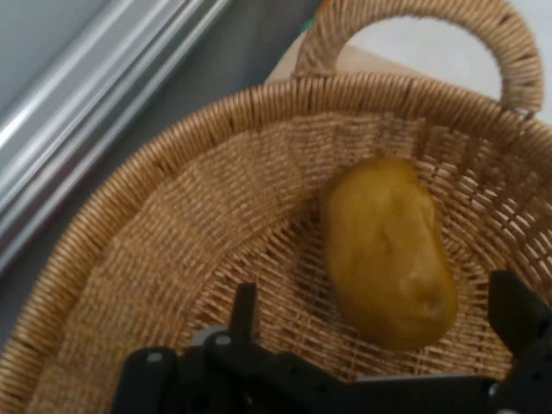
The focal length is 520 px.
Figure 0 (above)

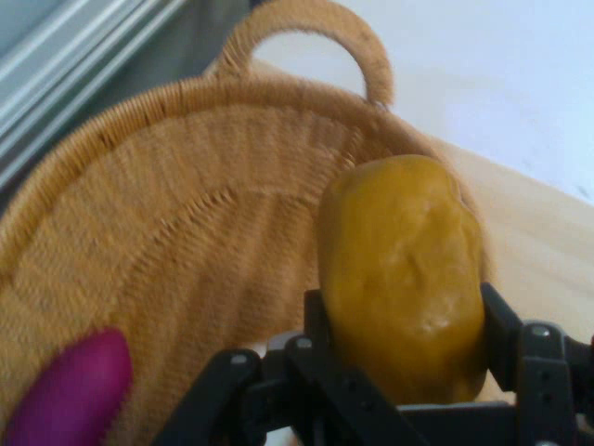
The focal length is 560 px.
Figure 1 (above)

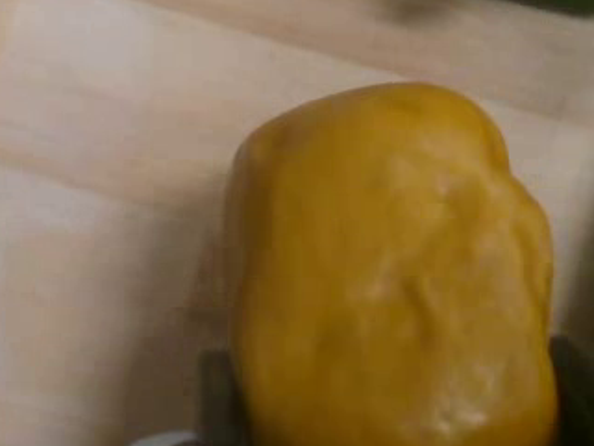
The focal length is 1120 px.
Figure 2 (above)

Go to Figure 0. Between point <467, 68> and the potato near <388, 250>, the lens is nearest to the potato near <388, 250>.
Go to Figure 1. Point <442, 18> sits 48.8 cm from the camera.
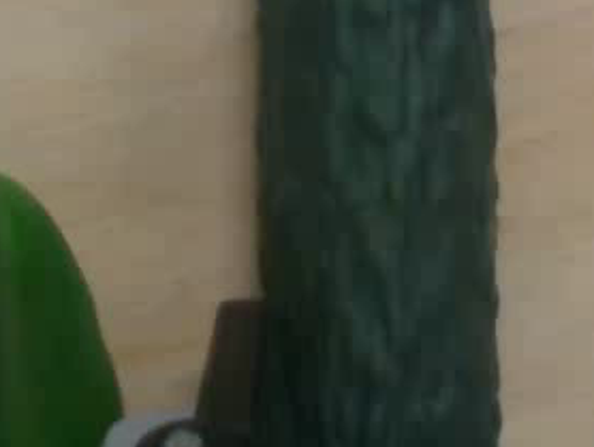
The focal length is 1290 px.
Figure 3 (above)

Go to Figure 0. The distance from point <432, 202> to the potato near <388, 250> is 3.4 cm.
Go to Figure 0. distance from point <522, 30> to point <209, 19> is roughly 24.4 cm
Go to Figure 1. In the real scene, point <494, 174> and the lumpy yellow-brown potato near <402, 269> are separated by 27.8 cm, point to point.
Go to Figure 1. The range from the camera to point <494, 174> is 40.4 cm.
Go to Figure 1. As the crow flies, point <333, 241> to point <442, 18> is 38.6 cm.
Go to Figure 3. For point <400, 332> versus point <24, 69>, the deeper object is point <24, 69>.
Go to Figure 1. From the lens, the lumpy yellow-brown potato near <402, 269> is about 15.4 cm away.
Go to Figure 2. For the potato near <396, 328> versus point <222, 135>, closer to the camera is the potato near <396, 328>.
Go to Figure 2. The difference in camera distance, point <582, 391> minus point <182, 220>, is -8.2 cm.
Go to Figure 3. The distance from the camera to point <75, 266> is 20.9 cm.
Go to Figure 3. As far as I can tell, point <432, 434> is 18.3 cm from the camera.
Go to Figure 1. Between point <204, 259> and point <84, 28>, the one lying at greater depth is point <84, 28>.
